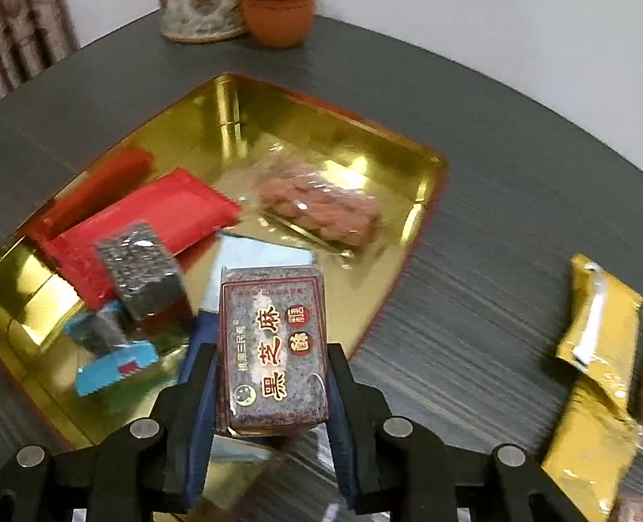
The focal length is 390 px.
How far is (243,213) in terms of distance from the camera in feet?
0.788

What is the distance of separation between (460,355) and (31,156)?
367 millimetres

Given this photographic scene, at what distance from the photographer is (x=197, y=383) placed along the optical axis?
9.0cm

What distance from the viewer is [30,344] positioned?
0.172 meters

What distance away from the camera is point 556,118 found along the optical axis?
37.0cm

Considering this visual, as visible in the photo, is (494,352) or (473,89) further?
(473,89)

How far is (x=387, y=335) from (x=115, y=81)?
36.0cm

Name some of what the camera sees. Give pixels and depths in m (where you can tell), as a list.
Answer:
- orange lidded cup (276, 6): 0.325 m
- dark speckled snack packet (275, 348): 0.107 m
- gold tin tray (335, 125): 0.245 m
- pale blue packet (266, 257)
- red packet (159, 219)
- small grey speckled packet (143, 279): 0.144 m

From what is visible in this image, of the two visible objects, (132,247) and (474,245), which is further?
(474,245)

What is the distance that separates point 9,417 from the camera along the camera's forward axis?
0.486 feet

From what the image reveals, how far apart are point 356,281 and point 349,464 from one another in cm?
15.2

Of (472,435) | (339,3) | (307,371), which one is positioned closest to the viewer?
(307,371)

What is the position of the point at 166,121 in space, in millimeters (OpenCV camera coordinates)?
(-100, -93, 229)

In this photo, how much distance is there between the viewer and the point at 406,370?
0.642 feet

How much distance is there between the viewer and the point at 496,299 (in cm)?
22.5

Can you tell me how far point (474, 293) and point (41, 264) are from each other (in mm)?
263

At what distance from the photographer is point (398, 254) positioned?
235mm

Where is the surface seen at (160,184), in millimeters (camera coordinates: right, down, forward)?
(-101, -49, 227)
